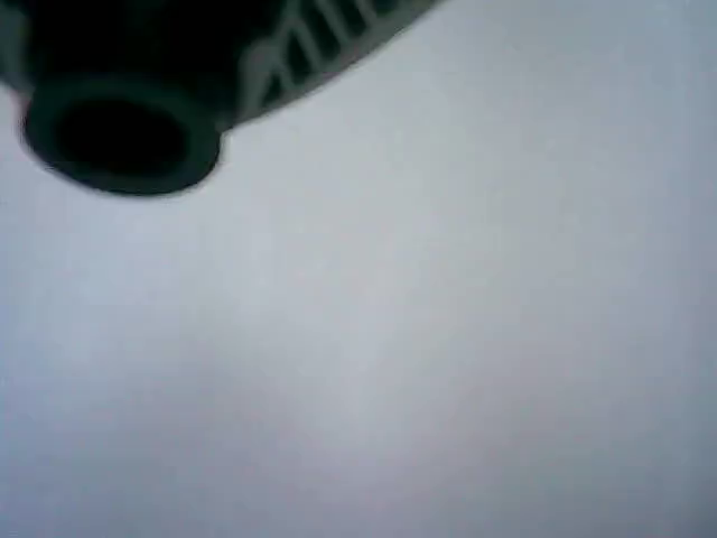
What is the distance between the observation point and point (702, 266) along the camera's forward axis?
0.620 ft

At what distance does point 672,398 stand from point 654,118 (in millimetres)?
117

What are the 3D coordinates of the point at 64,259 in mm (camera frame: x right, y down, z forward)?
(-112, -1, 200)

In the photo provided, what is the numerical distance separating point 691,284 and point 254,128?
171mm

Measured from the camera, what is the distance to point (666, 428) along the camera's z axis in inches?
8.58

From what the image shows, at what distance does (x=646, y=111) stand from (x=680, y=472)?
0.16 m

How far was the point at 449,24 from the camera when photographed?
0.533 feet

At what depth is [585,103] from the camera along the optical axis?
0.17 meters

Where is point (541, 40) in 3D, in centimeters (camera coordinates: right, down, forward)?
(6.0, -7.0, 16.3)

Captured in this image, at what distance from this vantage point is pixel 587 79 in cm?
16.7

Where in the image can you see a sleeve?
(121, 139)

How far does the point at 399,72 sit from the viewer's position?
16.9 centimetres

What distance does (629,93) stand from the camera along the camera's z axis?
0.17 metres

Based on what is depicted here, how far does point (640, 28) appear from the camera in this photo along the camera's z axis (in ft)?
0.53

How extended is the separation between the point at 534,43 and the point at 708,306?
0.397 ft
